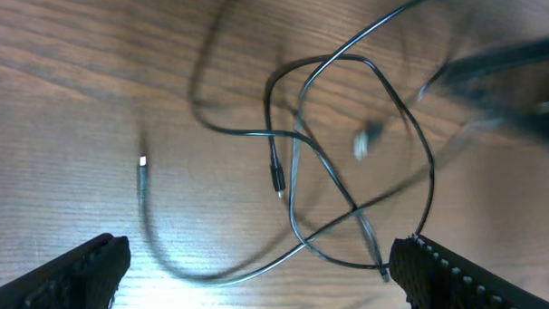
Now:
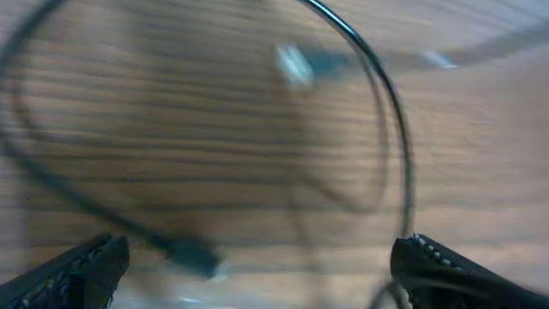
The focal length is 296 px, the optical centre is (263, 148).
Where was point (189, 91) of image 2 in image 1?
[324, 6]
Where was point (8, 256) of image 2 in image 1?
[256, 62]
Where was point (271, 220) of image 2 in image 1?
[350, 76]
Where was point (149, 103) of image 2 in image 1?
[307, 9]
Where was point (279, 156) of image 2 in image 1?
[358, 47]
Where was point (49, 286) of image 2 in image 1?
on the gripper
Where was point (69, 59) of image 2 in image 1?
out of view
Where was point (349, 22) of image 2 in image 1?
out of view
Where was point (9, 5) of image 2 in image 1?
out of view
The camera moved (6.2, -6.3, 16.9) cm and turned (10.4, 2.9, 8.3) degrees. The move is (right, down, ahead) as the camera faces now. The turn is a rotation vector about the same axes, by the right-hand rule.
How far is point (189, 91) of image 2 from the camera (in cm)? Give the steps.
Match in image 1: (324, 6)
Lens distortion: small
With the camera's turn undone = (324, 6) rotated by (-10.4, -2.9, -8.3) degrees = (289, 62)
Parallax in x = 289 - 189 = 100 px
Pixels from centre = 289 - 263 = 26 px
Depth = (focal length * move right - pixels from centre * move ahead) / parallax = (296 * 6.2 - 26 * 16.9) / 100 = (1835.2 - 439.4) / 100 = 1395.8 / 100 = 14.0 cm
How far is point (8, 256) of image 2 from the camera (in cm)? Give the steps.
Match in image 1: (256, 62)
Lens distortion: small
With the camera's turn undone = (256, 62) rotated by (-10.4, -2.9, -8.3) degrees = (233, 120)
Parallax in x = 233 - 8 = 225 px
Pixels from centre = 233 - 263 = -30 px
Depth = (focal length * move right - pixels from centre * move ahead) / parallax = (296 * 6.2 - (-30) * 16.9) / 225 = (1835.2 - (-507)) / 225 = 2342.2 / 225 = 10.4 cm
